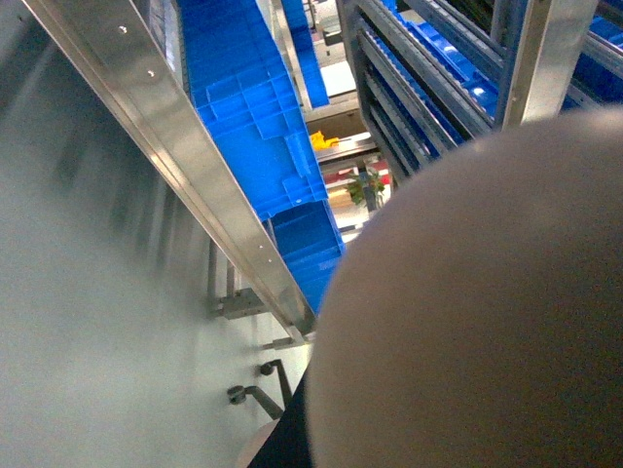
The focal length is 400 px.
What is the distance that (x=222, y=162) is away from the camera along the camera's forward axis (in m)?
0.621

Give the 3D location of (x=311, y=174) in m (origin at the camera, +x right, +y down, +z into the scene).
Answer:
(-0.020, -0.130, 0.750)

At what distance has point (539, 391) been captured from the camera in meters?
0.059

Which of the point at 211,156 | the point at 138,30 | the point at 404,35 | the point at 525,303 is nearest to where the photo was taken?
the point at 525,303

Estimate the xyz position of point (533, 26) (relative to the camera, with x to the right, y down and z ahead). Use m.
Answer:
(0.290, -0.295, 0.531)

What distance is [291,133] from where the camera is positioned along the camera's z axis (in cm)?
66.9

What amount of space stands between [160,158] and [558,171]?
619mm

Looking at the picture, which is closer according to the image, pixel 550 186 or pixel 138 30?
pixel 550 186

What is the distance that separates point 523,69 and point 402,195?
0.623 meters

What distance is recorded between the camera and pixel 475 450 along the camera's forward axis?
61mm

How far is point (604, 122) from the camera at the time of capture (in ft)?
0.236

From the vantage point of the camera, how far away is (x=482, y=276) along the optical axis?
0.064 meters

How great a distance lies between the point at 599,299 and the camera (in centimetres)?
5.7

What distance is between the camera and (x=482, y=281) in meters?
0.064

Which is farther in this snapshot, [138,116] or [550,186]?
[138,116]

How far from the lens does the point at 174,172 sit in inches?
24.76

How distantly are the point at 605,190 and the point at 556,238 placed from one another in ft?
0.040

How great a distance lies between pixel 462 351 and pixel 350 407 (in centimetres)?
2.7

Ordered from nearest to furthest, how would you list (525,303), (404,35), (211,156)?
(525,303) → (211,156) → (404,35)

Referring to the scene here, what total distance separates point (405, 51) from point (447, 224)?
1.229 meters

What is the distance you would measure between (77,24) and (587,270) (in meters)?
0.547

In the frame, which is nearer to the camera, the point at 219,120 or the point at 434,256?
the point at 434,256

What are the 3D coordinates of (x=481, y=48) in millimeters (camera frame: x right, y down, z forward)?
(324, -393, 789)
